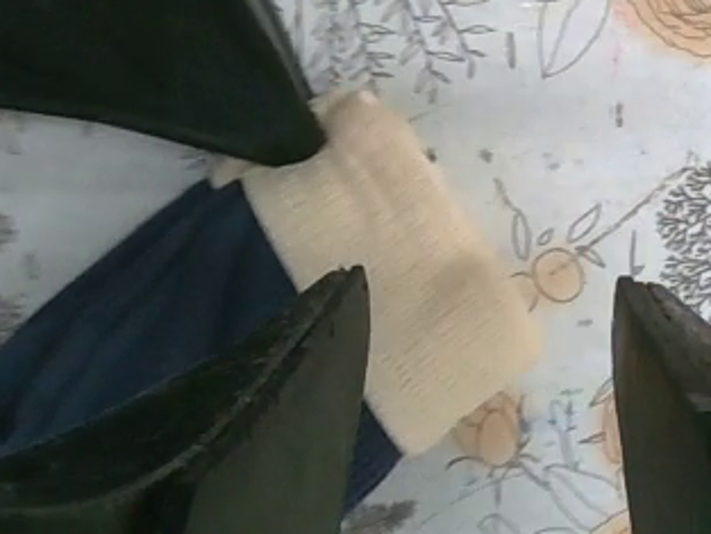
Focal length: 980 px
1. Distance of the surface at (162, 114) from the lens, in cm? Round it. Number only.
19
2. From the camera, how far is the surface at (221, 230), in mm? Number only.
218
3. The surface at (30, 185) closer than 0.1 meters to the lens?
no
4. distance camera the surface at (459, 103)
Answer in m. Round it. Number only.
0.22
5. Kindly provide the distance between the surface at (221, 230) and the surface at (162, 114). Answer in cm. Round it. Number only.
3
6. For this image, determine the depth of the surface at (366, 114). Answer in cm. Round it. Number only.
21
